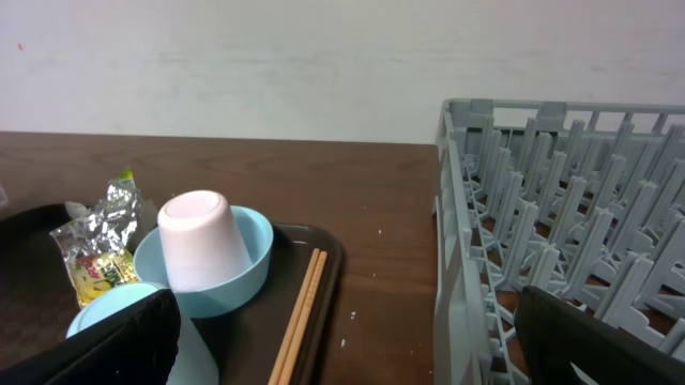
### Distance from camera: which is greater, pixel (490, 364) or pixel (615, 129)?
pixel (615, 129)

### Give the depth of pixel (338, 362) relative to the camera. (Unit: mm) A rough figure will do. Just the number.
263

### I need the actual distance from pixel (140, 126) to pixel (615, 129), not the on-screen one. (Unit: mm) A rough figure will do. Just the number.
796

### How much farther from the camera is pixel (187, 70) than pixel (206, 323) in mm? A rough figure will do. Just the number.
310

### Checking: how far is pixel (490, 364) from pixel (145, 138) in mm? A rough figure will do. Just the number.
709

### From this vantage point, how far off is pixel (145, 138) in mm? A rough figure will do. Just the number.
672

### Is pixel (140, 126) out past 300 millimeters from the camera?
Yes.

